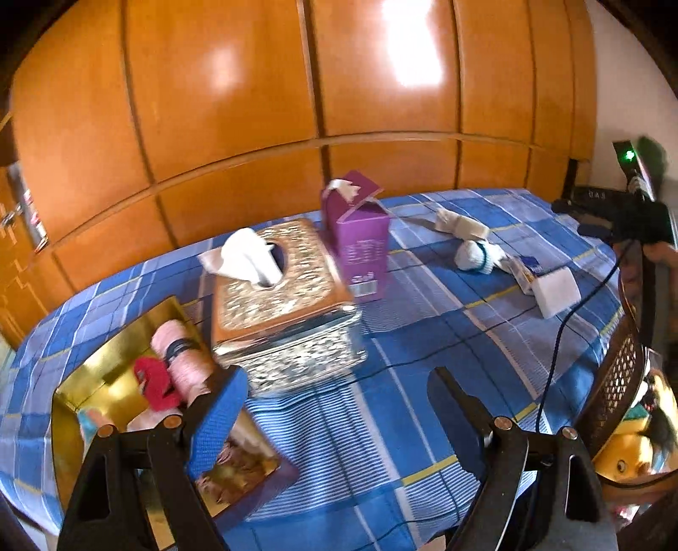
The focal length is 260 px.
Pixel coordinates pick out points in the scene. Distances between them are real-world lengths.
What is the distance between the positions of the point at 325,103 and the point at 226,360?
0.526 meters

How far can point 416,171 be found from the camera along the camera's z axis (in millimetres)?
598

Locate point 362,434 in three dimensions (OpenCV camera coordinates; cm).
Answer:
(2.4, 12.2, 20.4)

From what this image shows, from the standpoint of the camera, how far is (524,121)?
21.77 inches

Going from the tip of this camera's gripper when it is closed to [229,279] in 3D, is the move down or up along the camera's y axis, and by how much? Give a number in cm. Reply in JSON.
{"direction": "up", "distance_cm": 5.0}

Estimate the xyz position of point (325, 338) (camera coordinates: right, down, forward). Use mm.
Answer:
(-8, 33, 199)

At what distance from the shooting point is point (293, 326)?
0.186 m

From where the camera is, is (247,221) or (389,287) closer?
(389,287)

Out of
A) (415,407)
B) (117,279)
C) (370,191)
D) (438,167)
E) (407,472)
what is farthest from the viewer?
(438,167)

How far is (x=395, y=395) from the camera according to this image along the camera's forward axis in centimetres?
22.9

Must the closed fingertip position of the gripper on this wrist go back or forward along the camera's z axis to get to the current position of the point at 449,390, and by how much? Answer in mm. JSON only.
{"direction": "back", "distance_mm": 45}

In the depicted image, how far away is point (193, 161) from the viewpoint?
433 millimetres

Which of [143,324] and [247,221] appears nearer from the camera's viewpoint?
[143,324]

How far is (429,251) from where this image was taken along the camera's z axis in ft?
1.337

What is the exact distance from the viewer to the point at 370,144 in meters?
0.525

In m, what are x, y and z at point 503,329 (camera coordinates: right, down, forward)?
(0.207, 0.043, 0.271)

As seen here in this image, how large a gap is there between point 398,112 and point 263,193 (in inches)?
14.67

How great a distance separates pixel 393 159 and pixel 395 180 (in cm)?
5.8

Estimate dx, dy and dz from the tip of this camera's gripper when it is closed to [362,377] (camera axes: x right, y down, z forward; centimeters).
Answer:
(2.7, 4.7, 11.8)

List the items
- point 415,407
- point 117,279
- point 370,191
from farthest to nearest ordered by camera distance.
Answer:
point 117,279, point 370,191, point 415,407

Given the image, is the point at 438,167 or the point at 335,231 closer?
the point at 335,231

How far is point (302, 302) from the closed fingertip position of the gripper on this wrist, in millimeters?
75

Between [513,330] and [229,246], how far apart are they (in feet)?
1.075

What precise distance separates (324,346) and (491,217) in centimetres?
52.1

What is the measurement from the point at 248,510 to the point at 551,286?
1.398 ft

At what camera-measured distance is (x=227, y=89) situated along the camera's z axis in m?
0.360

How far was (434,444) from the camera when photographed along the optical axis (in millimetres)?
187
